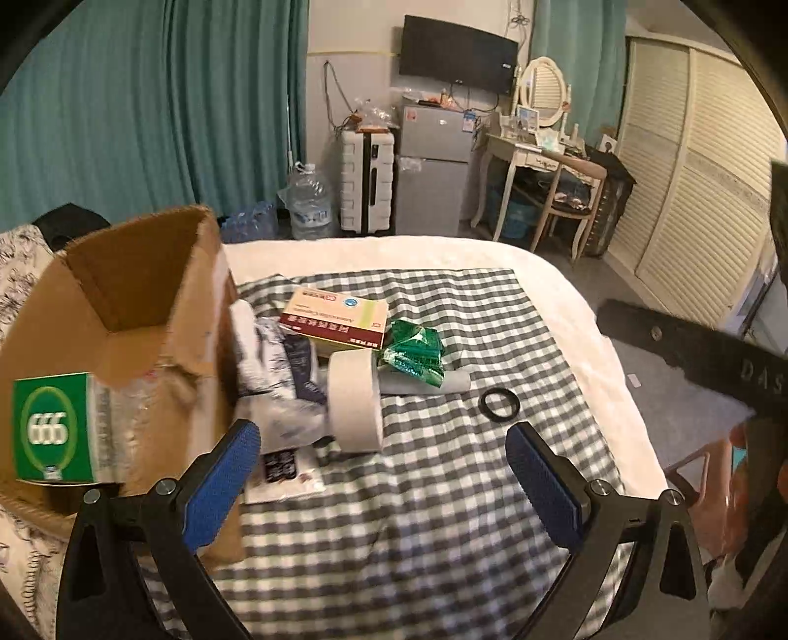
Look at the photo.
Camera-relative depth: does the cardboard box @ (338, 321) move closer or farther to get to the checked cloth @ (422, 538)?
A: farther
B: closer
B
Seen from the camera, does the cardboard box @ (338, 321) have to move closer or farther to get over to the white tape roll @ (354, 392)?
A: closer
B: farther
A
To get the cardboard box @ (338, 321) to the checked cloth @ (422, 538), which way does it have to go in the frame: down or up?
A: up
B: down
B
